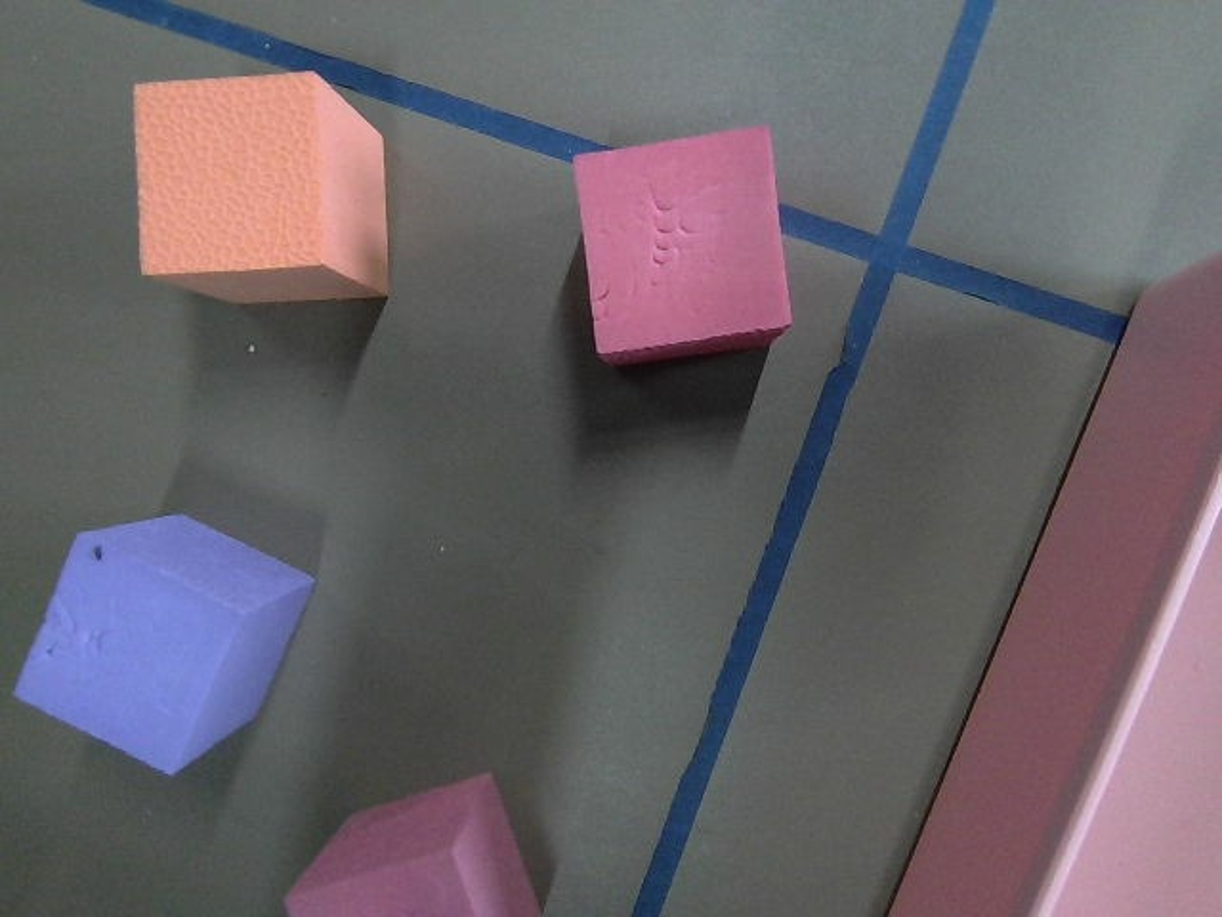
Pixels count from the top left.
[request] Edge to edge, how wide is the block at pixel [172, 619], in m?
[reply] 0.081 m
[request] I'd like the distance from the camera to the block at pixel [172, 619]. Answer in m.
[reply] 0.283 m
